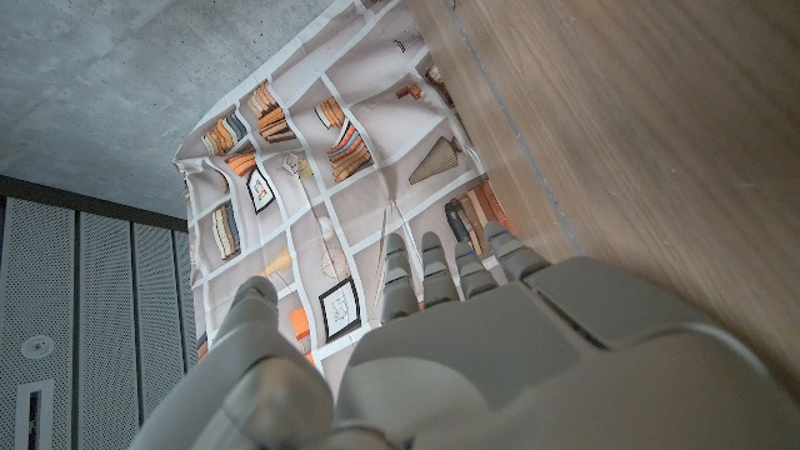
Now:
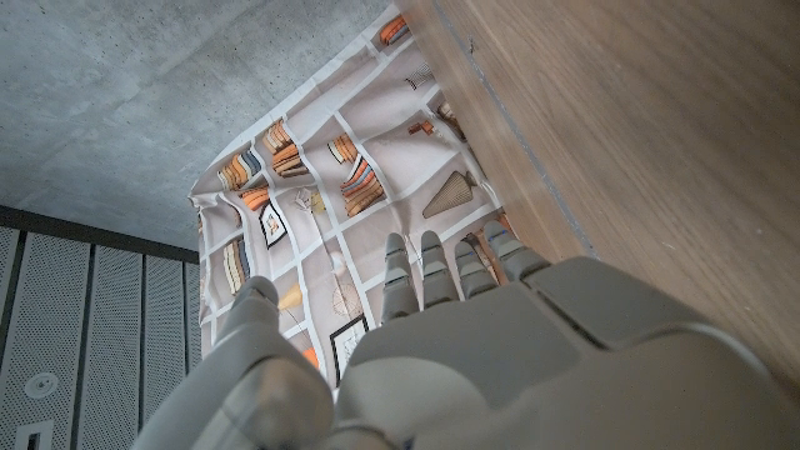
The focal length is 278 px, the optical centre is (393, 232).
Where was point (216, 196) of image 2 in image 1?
[202, 162]
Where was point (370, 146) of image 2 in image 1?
[357, 111]
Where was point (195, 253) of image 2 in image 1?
[183, 220]
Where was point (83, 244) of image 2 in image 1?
[66, 210]
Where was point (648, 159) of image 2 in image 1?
[596, 111]
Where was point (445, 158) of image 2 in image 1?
[432, 123]
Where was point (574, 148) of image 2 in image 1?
[541, 105]
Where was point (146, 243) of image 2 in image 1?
[133, 210]
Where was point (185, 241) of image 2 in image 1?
[172, 209]
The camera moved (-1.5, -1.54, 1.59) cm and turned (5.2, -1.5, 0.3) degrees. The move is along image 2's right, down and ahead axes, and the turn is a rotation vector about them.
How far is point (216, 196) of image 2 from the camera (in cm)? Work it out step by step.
In image 1: (202, 162)
Lens distortion: small
Without the rotation = (202, 162) rotated by (-5.2, 1.5, -0.3) degrees = (216, 190)
Parallax in y = 190 - 196 = -6 px, too small to triangulate
Depth ≈ 92.9 cm
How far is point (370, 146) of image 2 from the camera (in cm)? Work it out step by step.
In image 1: (357, 111)
Lens distortion: small, but non-square pixels can throw off triangulation
Depth ≈ 74.5 cm
